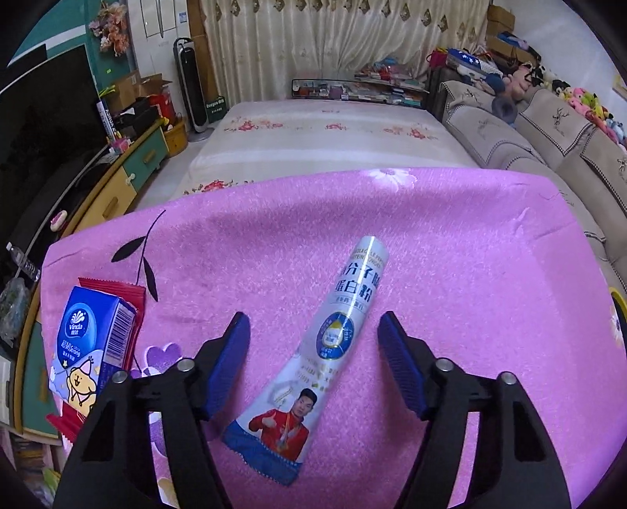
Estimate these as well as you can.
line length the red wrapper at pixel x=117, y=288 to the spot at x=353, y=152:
49.9 in
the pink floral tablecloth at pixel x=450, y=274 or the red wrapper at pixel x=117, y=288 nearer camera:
the red wrapper
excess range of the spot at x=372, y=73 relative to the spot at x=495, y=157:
29.6 in
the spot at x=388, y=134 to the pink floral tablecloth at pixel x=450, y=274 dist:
59.6 in
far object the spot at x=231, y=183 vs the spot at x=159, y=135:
the spot at x=159, y=135
